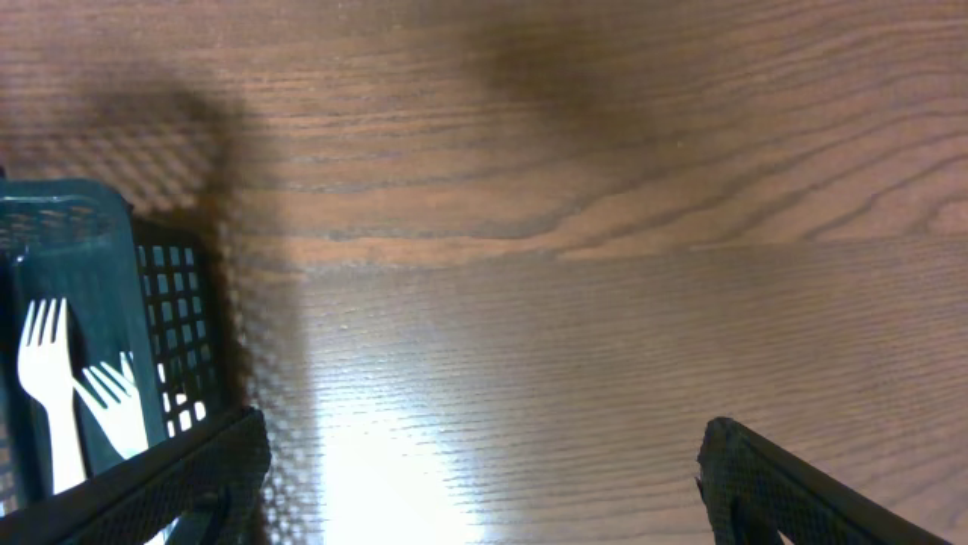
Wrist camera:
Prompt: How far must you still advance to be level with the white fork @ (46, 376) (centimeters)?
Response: 13.3 cm

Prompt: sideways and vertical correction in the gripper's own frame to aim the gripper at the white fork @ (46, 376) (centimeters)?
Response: left by 22.5 cm, down by 8.3 cm

